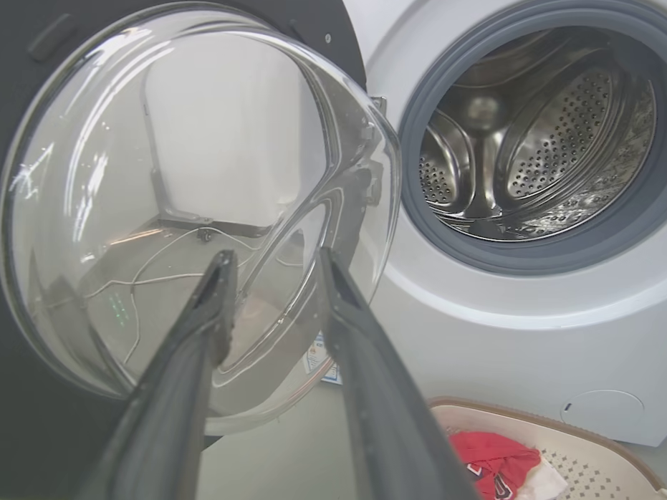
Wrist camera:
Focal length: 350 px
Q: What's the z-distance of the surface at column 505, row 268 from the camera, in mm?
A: The surface at column 505, row 268 sits about 538 mm away.
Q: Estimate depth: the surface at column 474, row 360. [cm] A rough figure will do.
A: 61 cm.
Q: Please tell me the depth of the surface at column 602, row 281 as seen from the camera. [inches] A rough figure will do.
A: Its depth is about 21 in.
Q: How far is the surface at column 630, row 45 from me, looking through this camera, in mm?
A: Close to 406 mm.
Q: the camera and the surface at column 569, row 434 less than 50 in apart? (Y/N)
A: Y
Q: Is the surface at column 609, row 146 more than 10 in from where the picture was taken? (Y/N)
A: Y
